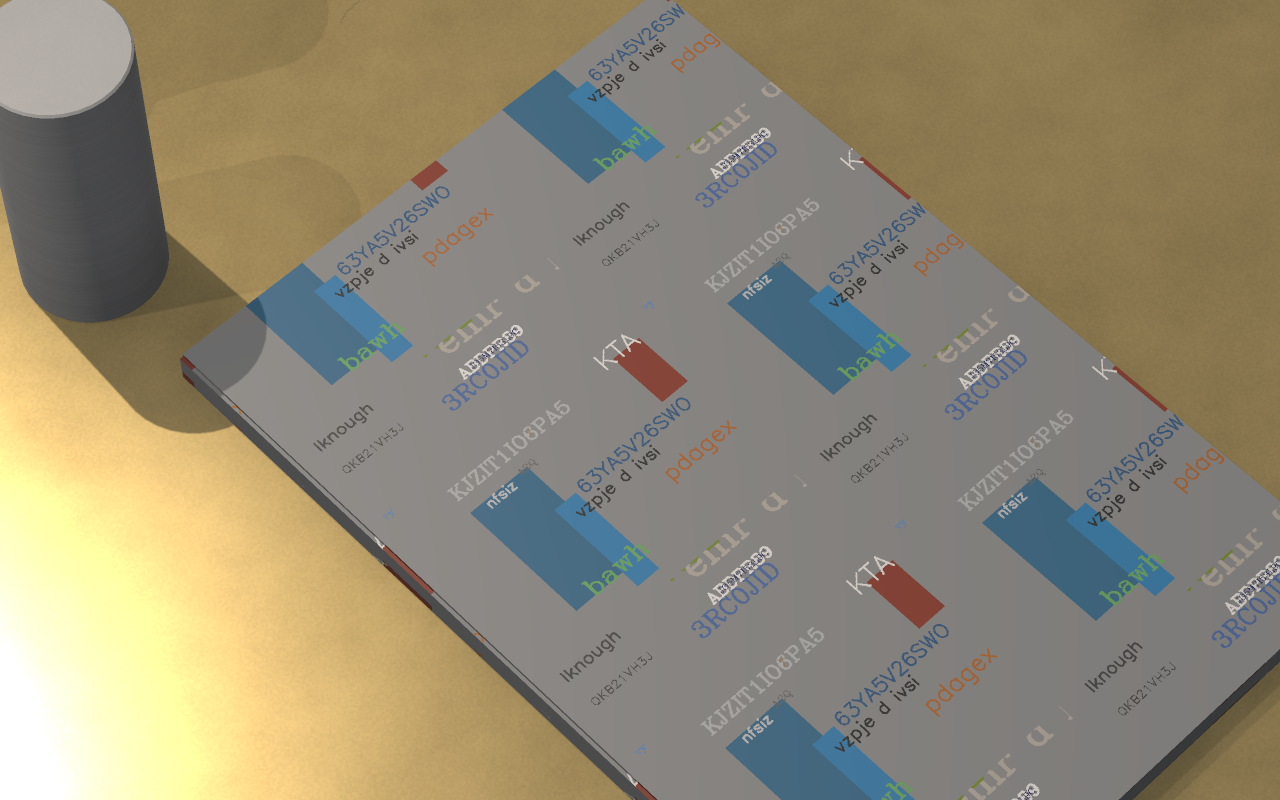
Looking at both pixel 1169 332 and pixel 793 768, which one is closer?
pixel 793 768

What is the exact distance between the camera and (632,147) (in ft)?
3.188

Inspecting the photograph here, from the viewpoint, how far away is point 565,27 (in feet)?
3.291

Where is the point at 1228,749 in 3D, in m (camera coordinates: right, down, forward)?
(0.138, 0.082, 0.894)

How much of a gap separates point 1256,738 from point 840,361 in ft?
0.451

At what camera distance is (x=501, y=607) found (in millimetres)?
901

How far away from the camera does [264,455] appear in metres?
0.933

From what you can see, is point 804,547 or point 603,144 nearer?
point 804,547

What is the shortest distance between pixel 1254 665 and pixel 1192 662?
0.048ft

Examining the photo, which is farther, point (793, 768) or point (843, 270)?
point (843, 270)

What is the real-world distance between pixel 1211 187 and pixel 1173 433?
0.082 m

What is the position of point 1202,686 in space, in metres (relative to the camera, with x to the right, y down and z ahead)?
(0.132, 0.067, 0.892)

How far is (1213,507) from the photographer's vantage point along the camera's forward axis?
0.918 meters

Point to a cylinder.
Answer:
[78, 160]

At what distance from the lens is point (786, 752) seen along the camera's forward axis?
88.2cm

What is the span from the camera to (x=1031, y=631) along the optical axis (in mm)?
899

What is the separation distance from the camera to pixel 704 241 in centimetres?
95.7

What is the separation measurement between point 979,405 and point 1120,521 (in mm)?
46
